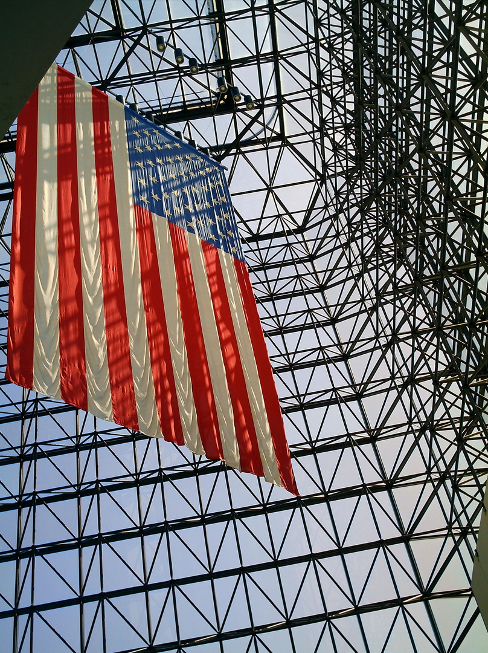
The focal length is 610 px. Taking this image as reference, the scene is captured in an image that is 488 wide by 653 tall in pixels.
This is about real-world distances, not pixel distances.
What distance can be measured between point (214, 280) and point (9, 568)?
13.8 m

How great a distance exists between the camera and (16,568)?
2114cm

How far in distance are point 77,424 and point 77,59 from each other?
1323 centimetres

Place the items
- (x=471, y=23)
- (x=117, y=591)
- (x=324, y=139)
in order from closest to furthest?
(x=471, y=23)
(x=117, y=591)
(x=324, y=139)

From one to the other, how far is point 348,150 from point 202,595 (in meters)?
15.7

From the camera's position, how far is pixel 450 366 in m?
15.5

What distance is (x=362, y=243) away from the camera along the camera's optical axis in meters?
20.4

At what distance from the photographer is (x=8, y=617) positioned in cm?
2044

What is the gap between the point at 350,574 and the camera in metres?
19.9

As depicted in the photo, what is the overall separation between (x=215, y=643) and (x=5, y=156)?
18893 millimetres

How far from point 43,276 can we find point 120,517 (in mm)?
13266

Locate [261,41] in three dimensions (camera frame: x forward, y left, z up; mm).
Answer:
(21984, -637, 10189)

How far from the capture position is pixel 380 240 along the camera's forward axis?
18969mm

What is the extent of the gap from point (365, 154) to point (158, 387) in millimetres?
10853

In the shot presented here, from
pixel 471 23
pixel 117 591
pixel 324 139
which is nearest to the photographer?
pixel 471 23

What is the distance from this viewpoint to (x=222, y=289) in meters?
14.5

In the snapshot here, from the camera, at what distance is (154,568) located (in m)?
20.7

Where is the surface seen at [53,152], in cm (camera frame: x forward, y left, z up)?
(1248, 387, 354)

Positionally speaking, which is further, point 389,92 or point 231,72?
point 231,72

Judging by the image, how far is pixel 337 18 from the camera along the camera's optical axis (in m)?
18.8

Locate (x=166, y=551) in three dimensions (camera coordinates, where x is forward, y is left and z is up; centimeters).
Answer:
(2098, 265, -766)

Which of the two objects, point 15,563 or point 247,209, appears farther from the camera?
point 247,209

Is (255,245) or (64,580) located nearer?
(64,580)
